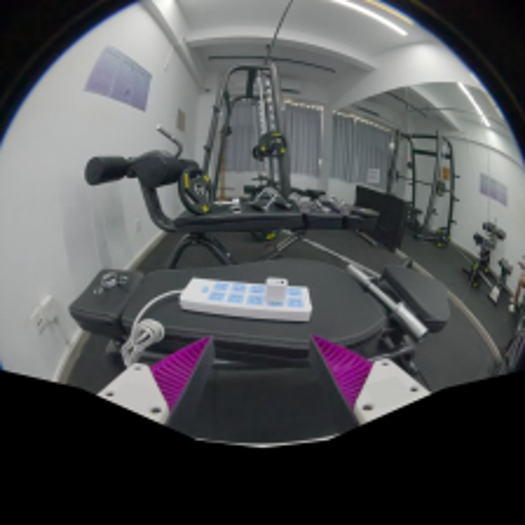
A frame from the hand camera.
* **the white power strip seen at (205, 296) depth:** 45 centimetres
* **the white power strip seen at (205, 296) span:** 29 centimetres
